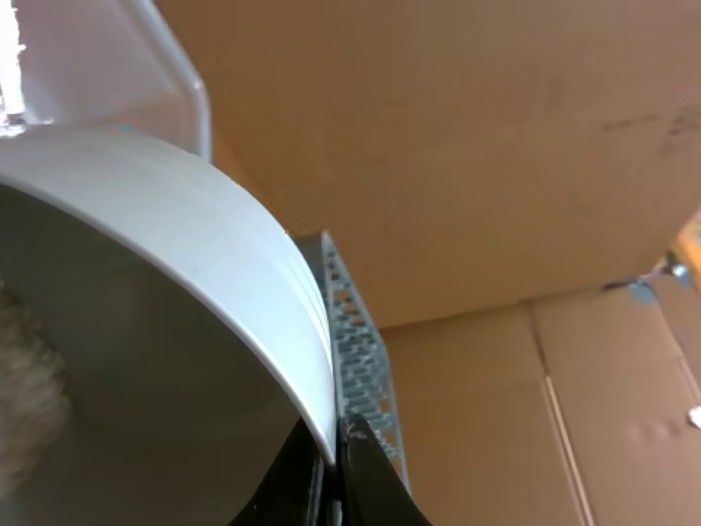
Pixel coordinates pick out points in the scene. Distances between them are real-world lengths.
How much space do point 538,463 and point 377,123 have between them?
2.744 ft

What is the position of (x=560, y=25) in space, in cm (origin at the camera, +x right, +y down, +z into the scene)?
(24.1, -27.3, 55.1)

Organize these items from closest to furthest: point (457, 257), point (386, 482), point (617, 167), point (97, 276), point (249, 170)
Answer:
point (386, 482), point (97, 276), point (249, 170), point (617, 167), point (457, 257)

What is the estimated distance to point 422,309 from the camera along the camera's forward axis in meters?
1.161

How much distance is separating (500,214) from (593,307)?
47.3 centimetres

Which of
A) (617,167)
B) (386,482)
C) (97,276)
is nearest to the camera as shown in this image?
(386,482)

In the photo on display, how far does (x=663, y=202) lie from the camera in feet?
2.848

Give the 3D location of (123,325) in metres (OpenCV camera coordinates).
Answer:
(-0.063, 0.017, 0.129)

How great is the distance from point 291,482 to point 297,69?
571mm

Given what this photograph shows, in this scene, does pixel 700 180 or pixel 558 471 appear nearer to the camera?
pixel 700 180

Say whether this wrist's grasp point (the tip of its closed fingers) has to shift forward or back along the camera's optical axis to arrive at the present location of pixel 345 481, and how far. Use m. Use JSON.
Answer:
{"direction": "back", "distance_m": 0.027}

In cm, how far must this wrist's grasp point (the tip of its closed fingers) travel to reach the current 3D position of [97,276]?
7.4

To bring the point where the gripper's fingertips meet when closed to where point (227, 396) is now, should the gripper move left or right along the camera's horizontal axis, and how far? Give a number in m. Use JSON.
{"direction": "left", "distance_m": 0.032}

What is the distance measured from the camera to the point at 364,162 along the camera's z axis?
715 millimetres

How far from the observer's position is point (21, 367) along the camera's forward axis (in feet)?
0.415

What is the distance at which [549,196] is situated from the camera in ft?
2.705

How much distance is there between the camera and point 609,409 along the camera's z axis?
1.062 meters

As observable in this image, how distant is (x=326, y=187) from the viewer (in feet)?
2.469

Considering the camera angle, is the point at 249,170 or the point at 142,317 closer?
the point at 142,317

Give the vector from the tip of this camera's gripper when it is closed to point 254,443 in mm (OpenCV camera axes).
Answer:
(-23, 17, 39)

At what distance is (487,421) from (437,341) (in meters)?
0.219

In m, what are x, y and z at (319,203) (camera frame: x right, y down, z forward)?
(-0.053, -0.098, 0.787)

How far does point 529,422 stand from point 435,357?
254mm

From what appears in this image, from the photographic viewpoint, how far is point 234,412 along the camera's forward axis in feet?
0.453

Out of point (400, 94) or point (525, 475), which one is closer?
point (400, 94)

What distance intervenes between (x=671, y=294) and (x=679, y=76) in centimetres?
67.3

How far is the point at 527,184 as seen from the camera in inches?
31.17
